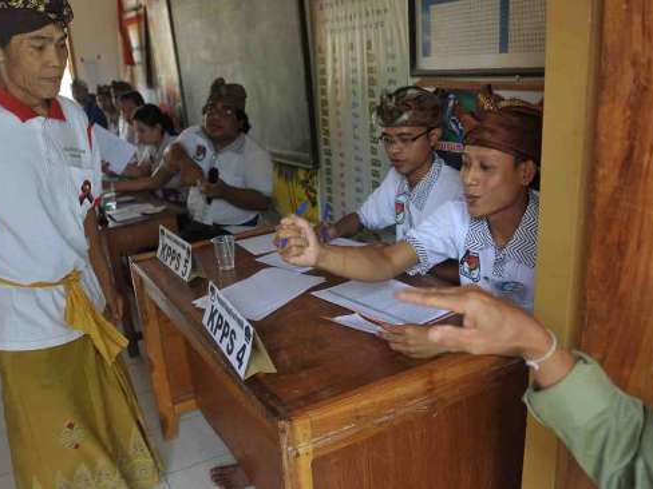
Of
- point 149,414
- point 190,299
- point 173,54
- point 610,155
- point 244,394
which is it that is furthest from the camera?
point 173,54

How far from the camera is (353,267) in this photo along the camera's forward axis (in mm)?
1560

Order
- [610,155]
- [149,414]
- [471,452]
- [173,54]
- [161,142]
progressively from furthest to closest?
1. [173,54]
2. [161,142]
3. [149,414]
4. [471,452]
5. [610,155]

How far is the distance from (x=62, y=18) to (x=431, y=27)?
1.33 meters

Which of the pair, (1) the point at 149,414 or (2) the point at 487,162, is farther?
(1) the point at 149,414

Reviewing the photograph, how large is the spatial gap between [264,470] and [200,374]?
58 centimetres

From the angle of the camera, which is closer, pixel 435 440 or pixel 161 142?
pixel 435 440

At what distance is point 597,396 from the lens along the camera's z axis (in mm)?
842

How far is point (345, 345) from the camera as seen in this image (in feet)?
4.10

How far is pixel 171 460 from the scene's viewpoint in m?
2.19

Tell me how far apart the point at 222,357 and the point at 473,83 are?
132cm

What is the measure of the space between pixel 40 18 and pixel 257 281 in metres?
0.86

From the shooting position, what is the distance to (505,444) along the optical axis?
139 cm

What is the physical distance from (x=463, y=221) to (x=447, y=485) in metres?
0.67

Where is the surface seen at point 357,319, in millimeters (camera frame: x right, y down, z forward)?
(71, 173, 1367)

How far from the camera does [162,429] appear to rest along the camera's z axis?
7.66 ft

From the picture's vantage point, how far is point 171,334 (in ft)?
7.55

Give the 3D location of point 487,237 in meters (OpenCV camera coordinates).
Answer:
(0.42, -0.02, 1.58)

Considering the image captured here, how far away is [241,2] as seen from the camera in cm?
375

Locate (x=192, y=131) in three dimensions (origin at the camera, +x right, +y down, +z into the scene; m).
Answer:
(-0.76, -0.64, 3.33)

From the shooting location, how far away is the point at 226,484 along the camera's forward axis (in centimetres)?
201

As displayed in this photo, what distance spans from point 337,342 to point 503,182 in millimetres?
587

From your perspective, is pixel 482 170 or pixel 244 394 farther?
pixel 482 170
